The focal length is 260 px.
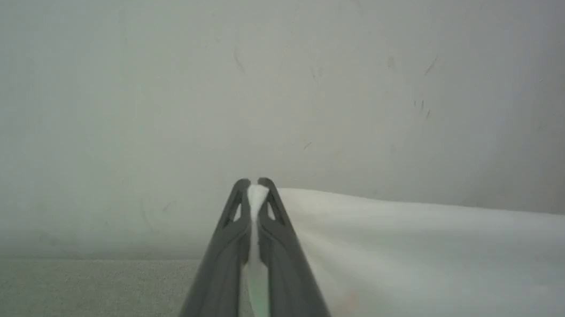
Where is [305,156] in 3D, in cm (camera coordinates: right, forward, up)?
(3.2, 37.4, 0.3)

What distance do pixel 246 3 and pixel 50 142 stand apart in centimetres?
29.6

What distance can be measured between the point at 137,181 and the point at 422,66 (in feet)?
1.325

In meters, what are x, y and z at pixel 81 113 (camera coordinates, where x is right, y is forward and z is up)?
(-0.242, 0.296, 0.054)

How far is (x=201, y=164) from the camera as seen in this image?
35.5 cm

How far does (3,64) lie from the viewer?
254 millimetres

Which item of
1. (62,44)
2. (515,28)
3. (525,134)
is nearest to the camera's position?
(62,44)

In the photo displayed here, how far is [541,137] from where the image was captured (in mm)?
421

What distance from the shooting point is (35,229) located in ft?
1.217

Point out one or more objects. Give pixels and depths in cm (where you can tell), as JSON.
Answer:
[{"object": "pale wall", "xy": [243, 70], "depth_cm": 30.0}, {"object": "garment", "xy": [431, 262]}]

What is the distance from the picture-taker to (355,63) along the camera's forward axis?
0.316 m

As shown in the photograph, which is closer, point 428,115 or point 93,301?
point 93,301

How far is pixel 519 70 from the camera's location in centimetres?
35.4

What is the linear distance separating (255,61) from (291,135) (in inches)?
4.25

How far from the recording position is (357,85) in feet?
1.086

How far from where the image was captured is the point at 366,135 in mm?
371

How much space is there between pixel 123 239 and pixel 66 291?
0.447ft
